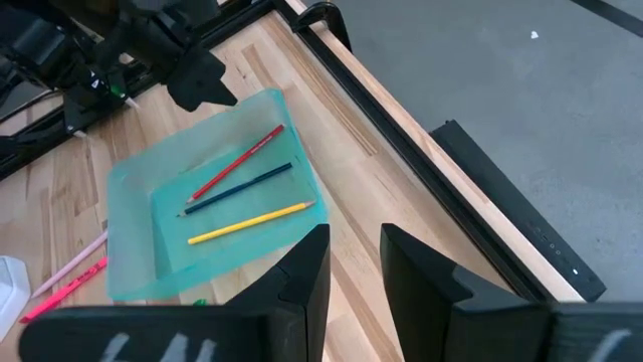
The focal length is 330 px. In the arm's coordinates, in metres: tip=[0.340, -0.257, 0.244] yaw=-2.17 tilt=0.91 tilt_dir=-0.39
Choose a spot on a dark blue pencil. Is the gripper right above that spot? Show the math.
Dark blue pencil: at (273, 172)
Where the gripper would land: (405, 324)
Gap right in the picture ≈ -0.152 m
Gap up in the picture ≈ 0.194 m
Picture right, in the arm's axes = (cos(yaw), sin(yaw)) = (cos(-2.17), sin(-2.17)) = (-0.564, -0.826)
Picture up, in the arm's axes = (-sin(yaw), cos(yaw)) = (0.826, -0.564)
Move = gap right × picture right + gap up × picture up = -0.152 × (-0.564, -0.826) + 0.194 × (0.826, -0.564) = (0.246, 0.016) m
Target = tip + move = (0.340, -0.257) + (0.246, 0.016) = (0.586, -0.241) m
Distance to move = √(0.246² + 0.016²) = 0.247 m
Lined up (within 0.02 m)? 0.247 ≥ 0.02, so no
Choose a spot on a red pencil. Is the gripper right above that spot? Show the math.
Red pencil: at (277, 130)
Where the gripper would land: (405, 324)
Gap right in the picture ≈ -0.150 m
Gap up in the picture ≈ 0.263 m
Picture right, in the arm's axes = (cos(yaw), sin(yaw)) = (cos(-2.17), sin(-2.17)) = (-0.564, -0.826)
Picture up, in the arm's axes = (-sin(yaw), cos(yaw)) = (0.826, -0.564)
Move = gap right × picture right + gap up × picture up = -0.150 × (-0.564, -0.826) + 0.263 × (0.826, -0.564) = (0.302, -0.024) m
Target = tip + move = (0.340, -0.257) + (0.302, -0.024) = (0.642, -0.281) m
Distance to move = √(0.302² + (-0.024)²) = 0.303 m
Lined up (within 0.02 m)? 0.303 ≥ 0.02, so no
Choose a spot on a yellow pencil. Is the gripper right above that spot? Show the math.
Yellow pencil: at (299, 206)
Where the gripper would land: (405, 324)
Gap right in the picture ≈ -0.113 m
Gap up in the picture ≈ 0.139 m
Picture right, in the arm's axes = (cos(yaw), sin(yaw)) = (cos(-2.17), sin(-2.17)) = (-0.564, -0.826)
Picture up, in the arm's axes = (-sin(yaw), cos(yaw)) = (0.826, -0.564)
Move = gap right × picture right + gap up × picture up = -0.113 × (-0.564, -0.826) + 0.139 × (0.826, -0.564) = (0.179, 0.015) m
Target = tip + move = (0.340, -0.257) + (0.179, 0.015) = (0.519, -0.242) m
Distance to move = √(0.179² + 0.015²) = 0.180 m
Lined up (within 0.02 m)? 0.180 ≥ 0.02, so no
